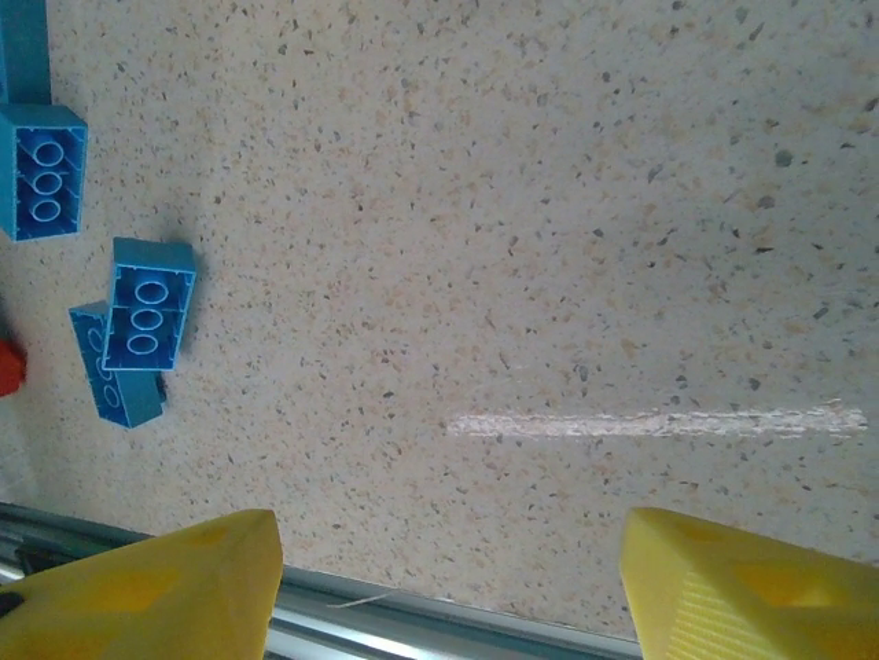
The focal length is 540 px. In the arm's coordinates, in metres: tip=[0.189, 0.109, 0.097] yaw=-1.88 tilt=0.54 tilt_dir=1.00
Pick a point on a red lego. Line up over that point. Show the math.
Red lego: at (10, 356)
Where the gripper would land: (592, 367)
Offset right in the image: about -0.408 m
Offset up in the image: about -0.070 m, after correcting for the viewing angle (in raw pixels, the point is above the landing spot)
Image right, in the arm's axes = (cos(yaw), sin(yaw)) = (cos(-1.88), sin(-1.88)) = (-0.304, -0.953)
Image up, in the arm's axes = (-sin(yaw), cos(yaw)) = (0.953, -0.304)
Move = offset right * image right + offset up * image up = -0.408 * (-0.304, -0.953) + (-0.070) * (0.953, -0.304) = (0.057, 0.410) m
Target = tip + move = (0.189, 0.109) + (0.057, 0.410) = (0.246, 0.519) m
Distance to move = sqrt(0.057^2 + 0.410^2) = 0.414 m
Lined up already (within 0.02 m)? 0.414 >= 0.02, so no
